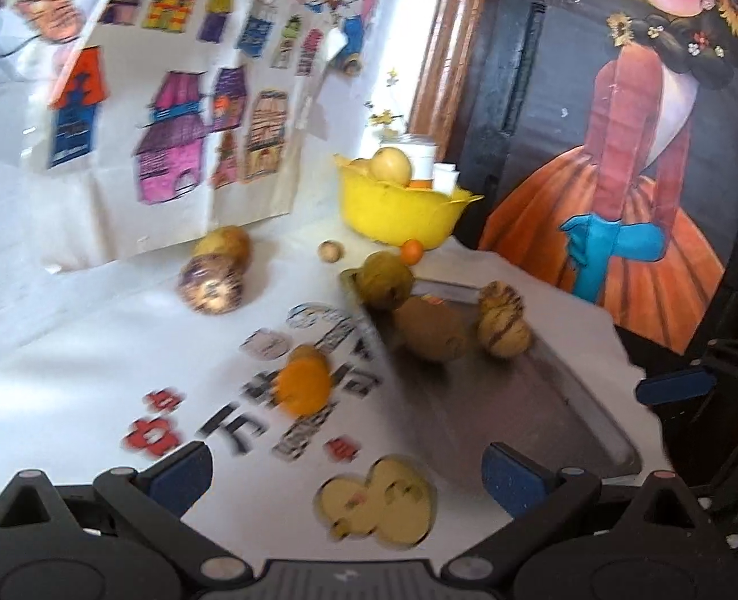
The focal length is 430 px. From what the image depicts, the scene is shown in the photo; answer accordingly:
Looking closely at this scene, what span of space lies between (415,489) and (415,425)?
40mm

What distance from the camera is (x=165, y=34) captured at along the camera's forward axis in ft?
0.786

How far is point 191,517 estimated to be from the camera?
159 mm

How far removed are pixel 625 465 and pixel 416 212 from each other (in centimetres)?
39.2

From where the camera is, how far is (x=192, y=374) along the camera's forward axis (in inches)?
9.87

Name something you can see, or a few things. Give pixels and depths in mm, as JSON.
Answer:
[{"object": "white desk", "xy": [29, 393], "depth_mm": 184}]

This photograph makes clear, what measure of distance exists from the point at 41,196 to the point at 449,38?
0.636 meters

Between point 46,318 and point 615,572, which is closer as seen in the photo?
point 615,572

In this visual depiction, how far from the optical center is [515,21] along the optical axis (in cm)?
72.9

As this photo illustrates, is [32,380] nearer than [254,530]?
No

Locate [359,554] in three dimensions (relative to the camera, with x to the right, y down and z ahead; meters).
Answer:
(-0.003, 0.115, 0.167)

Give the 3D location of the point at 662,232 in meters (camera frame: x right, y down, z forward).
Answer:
(0.658, -0.169, 0.774)

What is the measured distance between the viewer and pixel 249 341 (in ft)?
0.994

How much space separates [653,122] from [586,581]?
982 mm

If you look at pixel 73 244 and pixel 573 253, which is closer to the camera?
pixel 73 244

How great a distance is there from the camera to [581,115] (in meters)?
0.757

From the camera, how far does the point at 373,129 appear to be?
62.5 centimetres

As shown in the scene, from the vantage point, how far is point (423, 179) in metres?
0.567
